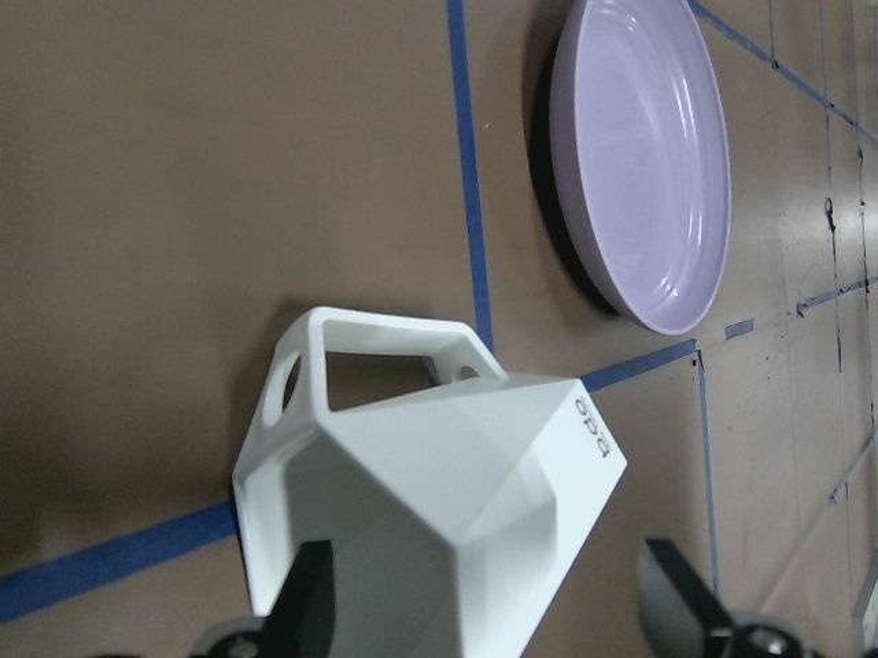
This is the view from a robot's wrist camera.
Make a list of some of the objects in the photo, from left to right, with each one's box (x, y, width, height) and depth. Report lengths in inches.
white plastic holder: [233, 307, 393, 351]; 5.4 in
light purple plate: [550, 0, 180, 334]; 14.4 in

